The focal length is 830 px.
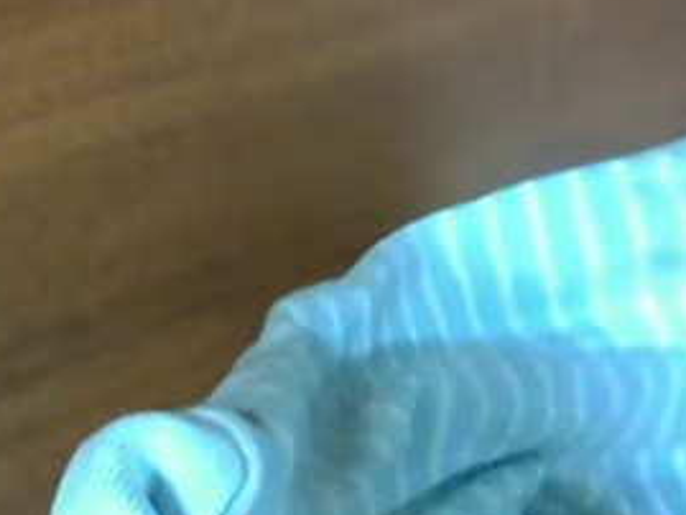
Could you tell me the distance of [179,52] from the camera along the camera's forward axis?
0.758ft

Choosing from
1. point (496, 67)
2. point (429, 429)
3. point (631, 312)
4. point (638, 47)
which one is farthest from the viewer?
point (638, 47)

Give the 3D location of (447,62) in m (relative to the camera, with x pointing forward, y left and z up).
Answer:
(0.263, -0.030, 0.058)

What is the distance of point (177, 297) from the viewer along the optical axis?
0.673ft

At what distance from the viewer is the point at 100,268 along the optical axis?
200 millimetres

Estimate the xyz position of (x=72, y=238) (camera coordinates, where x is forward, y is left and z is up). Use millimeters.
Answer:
(201, 68, 5)

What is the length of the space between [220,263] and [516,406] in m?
0.079

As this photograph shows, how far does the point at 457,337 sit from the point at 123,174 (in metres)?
0.093

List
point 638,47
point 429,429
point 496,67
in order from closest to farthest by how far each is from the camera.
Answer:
point 429,429 → point 496,67 → point 638,47

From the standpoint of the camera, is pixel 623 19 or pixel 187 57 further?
pixel 623 19

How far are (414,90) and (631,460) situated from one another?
0.117 meters

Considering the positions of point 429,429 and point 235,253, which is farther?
point 235,253

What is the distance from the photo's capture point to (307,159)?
23.3 cm

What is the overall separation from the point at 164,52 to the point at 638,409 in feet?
0.498

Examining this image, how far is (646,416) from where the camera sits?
0.211 metres

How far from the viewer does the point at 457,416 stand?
0.189 metres

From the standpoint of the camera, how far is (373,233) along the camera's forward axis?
23.2 cm

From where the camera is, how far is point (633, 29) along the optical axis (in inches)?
11.63

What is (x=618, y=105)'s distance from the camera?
281mm

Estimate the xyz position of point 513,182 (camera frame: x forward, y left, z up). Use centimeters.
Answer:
(25.6, -4.8, 2.1)

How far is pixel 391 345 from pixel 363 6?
11.7cm

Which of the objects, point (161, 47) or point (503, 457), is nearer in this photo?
point (503, 457)

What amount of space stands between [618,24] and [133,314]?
0.190 meters
